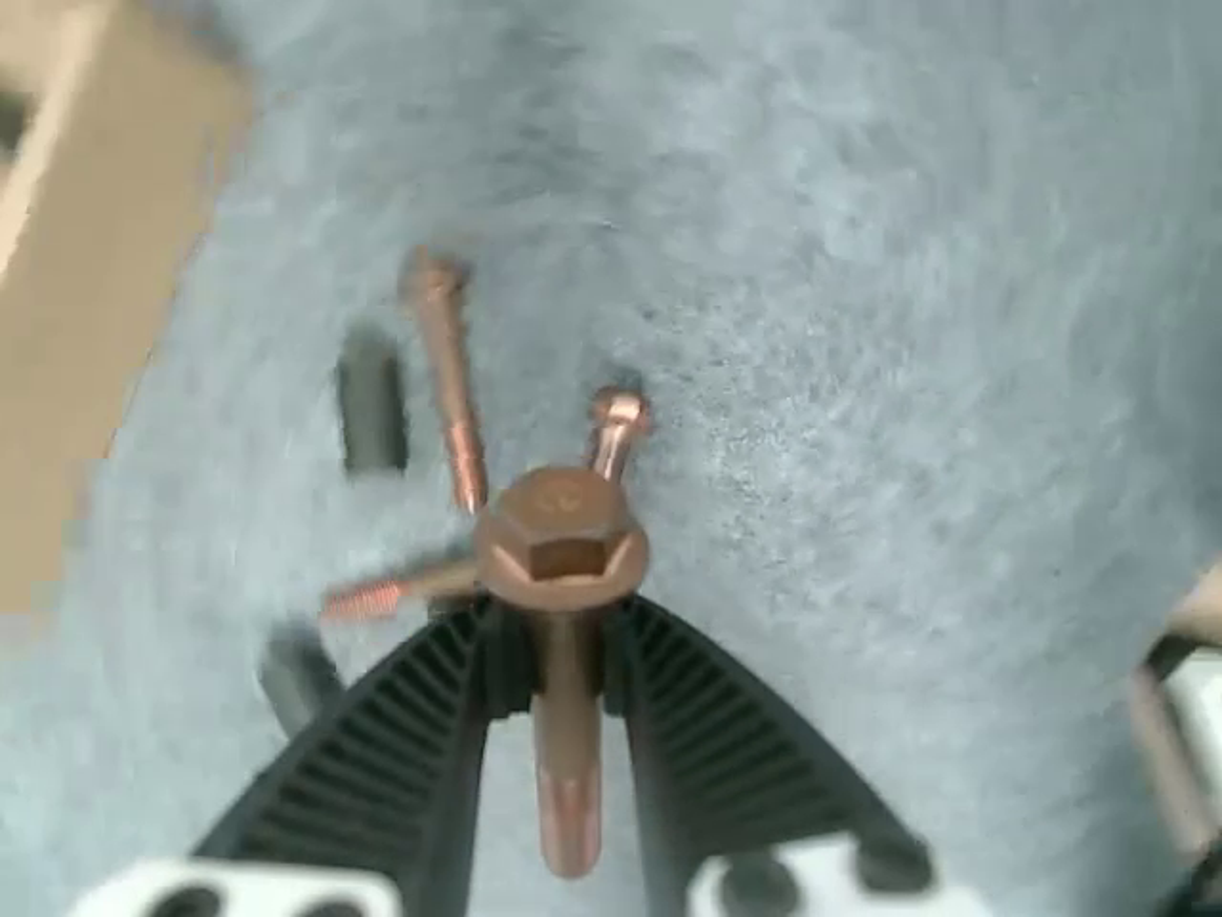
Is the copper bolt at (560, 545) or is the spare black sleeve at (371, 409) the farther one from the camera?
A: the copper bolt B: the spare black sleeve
B

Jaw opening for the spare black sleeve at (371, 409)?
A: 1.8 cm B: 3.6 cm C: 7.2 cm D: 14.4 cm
A

